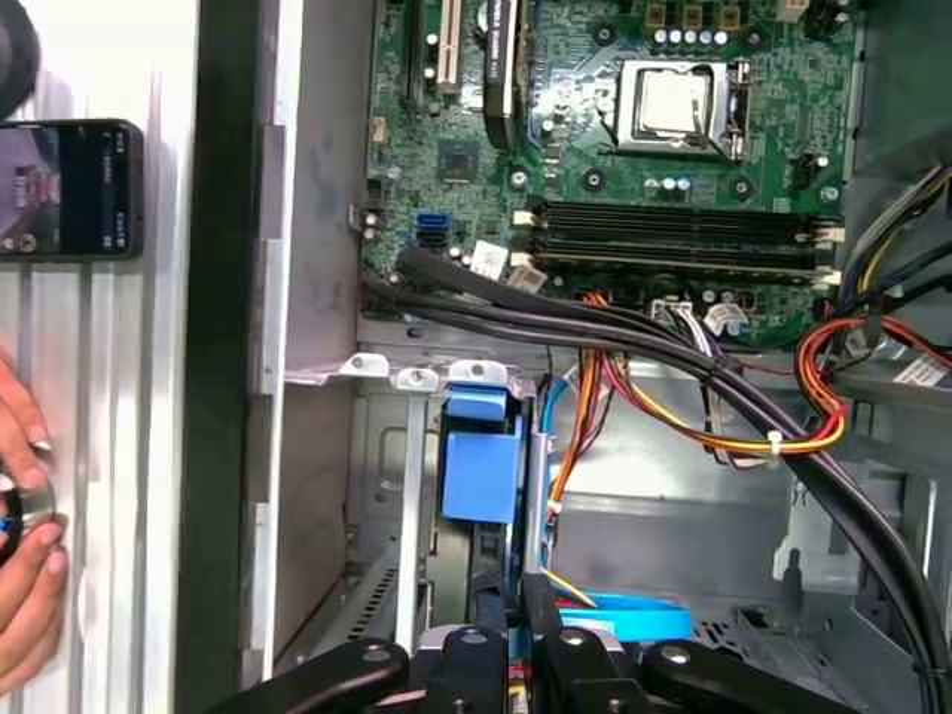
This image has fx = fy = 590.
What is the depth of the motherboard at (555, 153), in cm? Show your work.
Actual size ≈ 24.4 cm
Opposite edges: (368, 139), (844, 176)
Size in pixels = sqrt((844 - 368)^2 + (176 - 139)^2) = 477 px
Distance from the camera = focal length * actual size / size in pixels = 590 * 24.4 / 477 = 30.2 cm
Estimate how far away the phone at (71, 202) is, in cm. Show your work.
Actual size ≈ 7.9 cm
Opposite edges: (71, 121), (71, 261)
Size in pixels = 261 - 121 = 140 px
Distance from the camera = focal length * actual size / size in pixels = 590 * 7.9 / 140 = 33.3 cm
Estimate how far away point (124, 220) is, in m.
0.330
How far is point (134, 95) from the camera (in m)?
0.339
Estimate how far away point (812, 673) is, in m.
0.274
